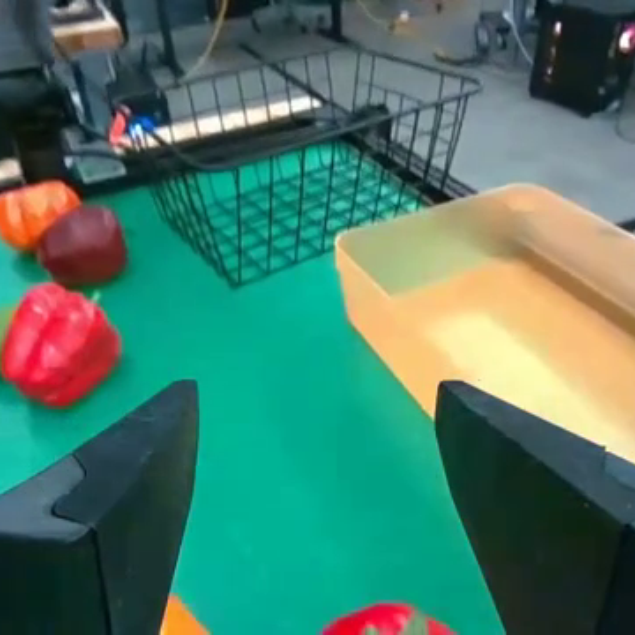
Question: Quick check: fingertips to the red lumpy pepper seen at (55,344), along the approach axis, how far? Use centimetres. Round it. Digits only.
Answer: 25

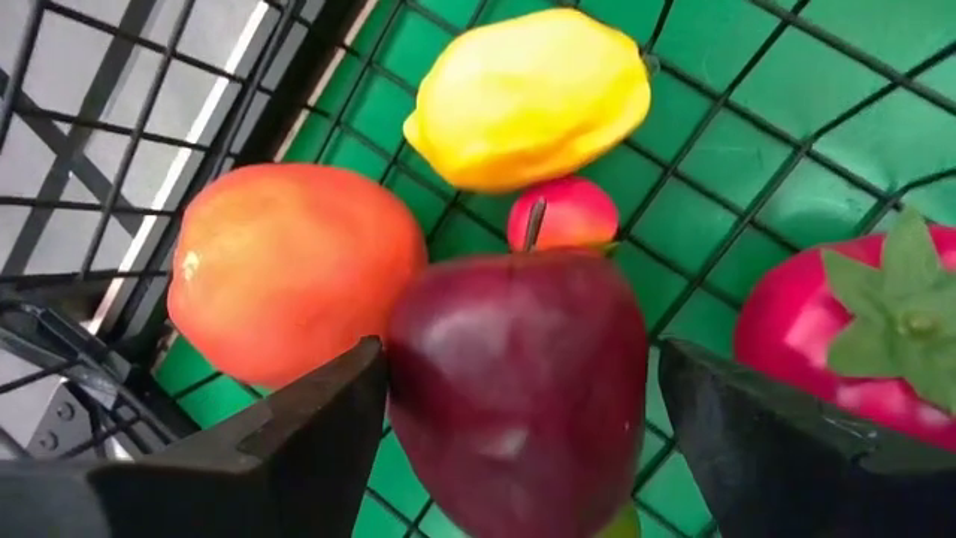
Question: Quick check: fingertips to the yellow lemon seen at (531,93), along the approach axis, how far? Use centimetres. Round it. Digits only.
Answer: 3

